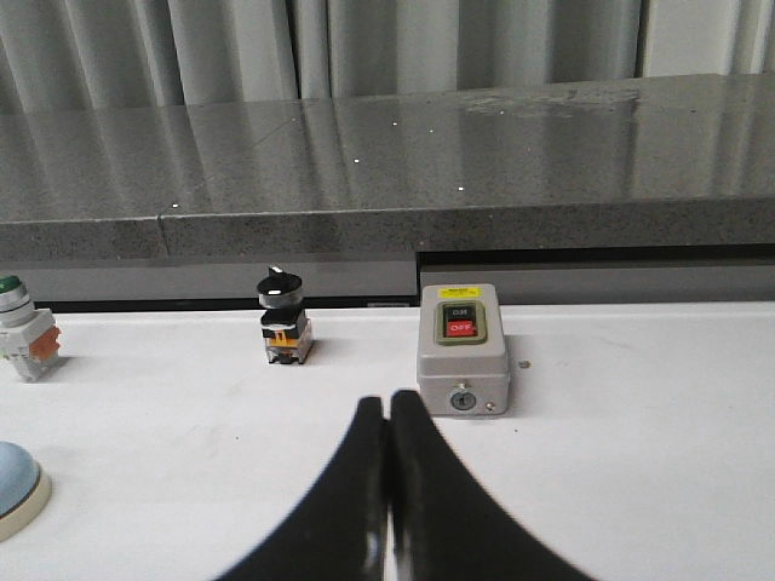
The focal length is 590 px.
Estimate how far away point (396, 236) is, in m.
0.51
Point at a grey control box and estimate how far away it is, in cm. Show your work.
Position in the image: (464, 378)
Endpoints: (418, 349), (505, 349)
Apparent size = 505 − 418 = 87 px
Real size ≈ 5.6 cm
Depth = focal length × real size / apparent size = 590 × 5.6 / 87 = 38.0 cm
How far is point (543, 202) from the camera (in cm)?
48.6
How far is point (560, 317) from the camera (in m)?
0.51
